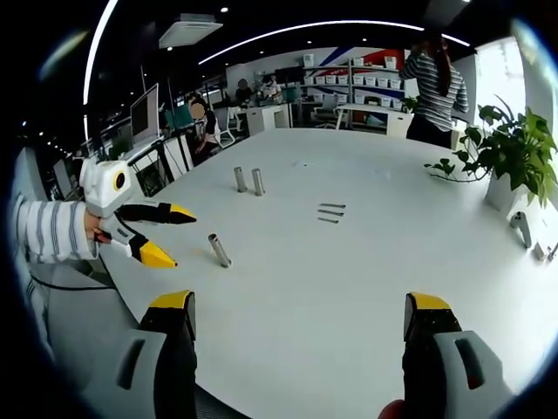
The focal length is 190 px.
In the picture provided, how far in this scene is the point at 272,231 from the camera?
0.343 m

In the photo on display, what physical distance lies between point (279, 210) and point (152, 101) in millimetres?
745

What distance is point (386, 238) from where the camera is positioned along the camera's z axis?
0.296 metres

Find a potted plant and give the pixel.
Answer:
(514, 153)

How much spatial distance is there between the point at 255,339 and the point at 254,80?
6607mm

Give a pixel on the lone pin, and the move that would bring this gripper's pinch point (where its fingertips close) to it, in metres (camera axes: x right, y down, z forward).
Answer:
[218,250], offset (-0.113, -0.007, 0.135)

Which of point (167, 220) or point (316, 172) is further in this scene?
point (316, 172)

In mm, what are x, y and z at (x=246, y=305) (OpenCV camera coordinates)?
(-60, 125, 225)

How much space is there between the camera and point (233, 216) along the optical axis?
1.299 feet

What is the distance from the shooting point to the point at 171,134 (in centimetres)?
170.3

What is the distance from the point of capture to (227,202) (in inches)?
17.54

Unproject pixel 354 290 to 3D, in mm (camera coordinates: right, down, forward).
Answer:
(88, 104, 228)

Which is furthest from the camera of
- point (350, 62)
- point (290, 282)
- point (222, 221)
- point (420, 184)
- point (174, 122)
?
point (350, 62)

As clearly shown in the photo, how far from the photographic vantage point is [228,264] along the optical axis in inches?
11.14

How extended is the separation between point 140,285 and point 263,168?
49.3 cm

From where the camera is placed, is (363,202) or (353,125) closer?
(363,202)

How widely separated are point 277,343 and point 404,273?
0.677ft

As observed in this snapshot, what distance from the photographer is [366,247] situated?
28.7cm

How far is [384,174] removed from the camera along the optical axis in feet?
1.626
